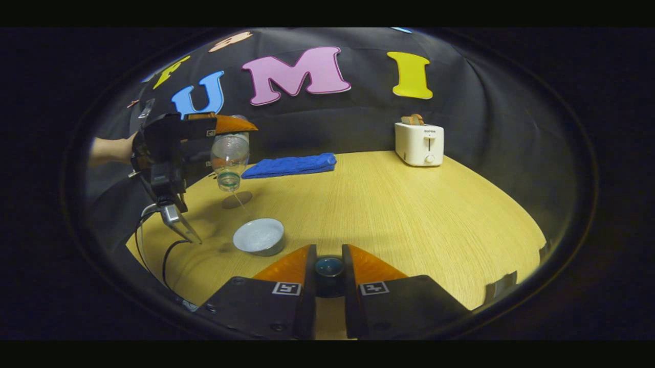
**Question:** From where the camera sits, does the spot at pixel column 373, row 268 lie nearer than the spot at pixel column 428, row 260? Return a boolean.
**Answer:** True

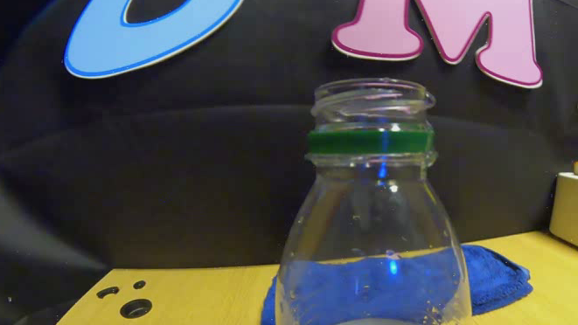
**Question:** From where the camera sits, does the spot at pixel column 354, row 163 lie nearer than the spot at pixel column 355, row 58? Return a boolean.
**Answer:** True

